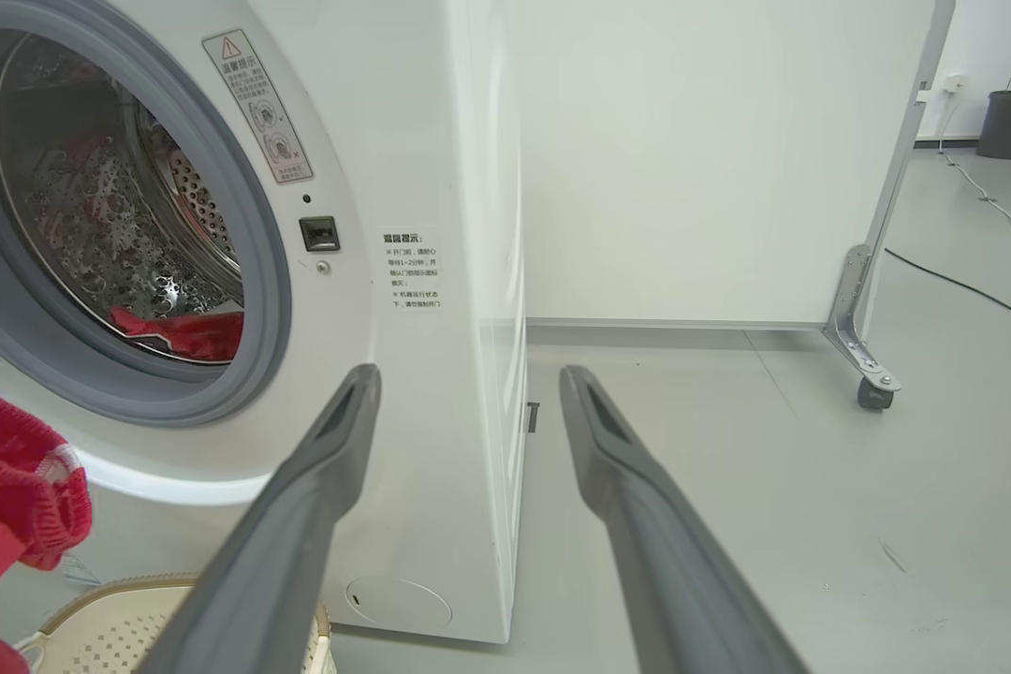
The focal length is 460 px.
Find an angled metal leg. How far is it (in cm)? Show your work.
Pixel: (840, 330)
Edges: (842, 268), (872, 407)
Apparent size = sqrt((872 - 842)^2 + (407 - 268)^2) = 142 px
Actual size ≈ 24.0 cm
Distance from the camera = focal length * actual size / apparent size = 460 * 24.0 / 142 = 77.7 cm
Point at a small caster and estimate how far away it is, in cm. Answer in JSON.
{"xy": [873, 396], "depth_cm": 72.3}
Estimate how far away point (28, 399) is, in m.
0.409
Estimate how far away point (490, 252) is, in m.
0.283
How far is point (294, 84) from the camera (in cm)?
23.2
